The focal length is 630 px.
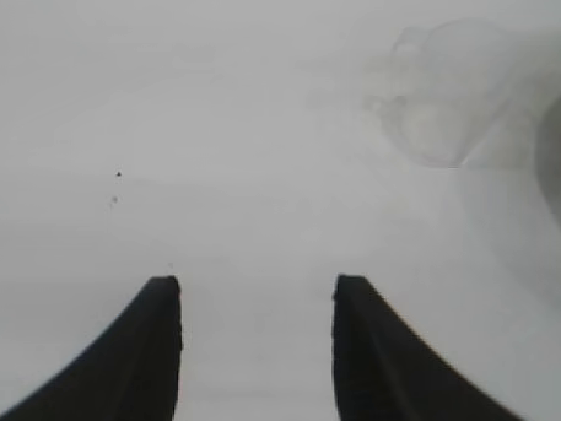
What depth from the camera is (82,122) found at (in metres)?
0.420

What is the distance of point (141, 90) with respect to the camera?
44.1cm

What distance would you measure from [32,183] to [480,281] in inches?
11.02

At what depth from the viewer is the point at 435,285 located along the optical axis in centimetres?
38.2

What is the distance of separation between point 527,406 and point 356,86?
24.0 centimetres

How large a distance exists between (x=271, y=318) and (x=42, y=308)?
0.418ft

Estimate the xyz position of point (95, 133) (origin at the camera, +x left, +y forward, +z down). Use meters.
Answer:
(0.123, 0.417, -0.051)

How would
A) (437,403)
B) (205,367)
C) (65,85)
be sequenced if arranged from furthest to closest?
1. (65,85)
2. (205,367)
3. (437,403)

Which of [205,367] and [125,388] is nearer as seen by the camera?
[125,388]

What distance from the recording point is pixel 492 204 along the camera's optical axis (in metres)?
0.419

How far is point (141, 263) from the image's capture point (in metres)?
0.372

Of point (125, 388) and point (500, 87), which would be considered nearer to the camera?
point (125, 388)

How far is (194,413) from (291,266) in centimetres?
10.0

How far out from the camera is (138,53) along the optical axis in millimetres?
459

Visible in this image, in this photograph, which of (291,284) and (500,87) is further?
(500,87)

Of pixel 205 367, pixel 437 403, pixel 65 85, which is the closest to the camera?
pixel 437 403

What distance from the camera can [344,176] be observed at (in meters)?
0.420

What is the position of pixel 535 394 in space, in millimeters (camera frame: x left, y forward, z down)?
(-136, 351, 98)

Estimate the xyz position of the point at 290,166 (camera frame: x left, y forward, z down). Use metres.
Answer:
(-0.006, 0.420, -0.029)

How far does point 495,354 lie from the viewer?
0.362 meters

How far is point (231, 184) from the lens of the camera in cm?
40.7

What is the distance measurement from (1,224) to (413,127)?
0.914ft

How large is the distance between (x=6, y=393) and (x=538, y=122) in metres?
0.386
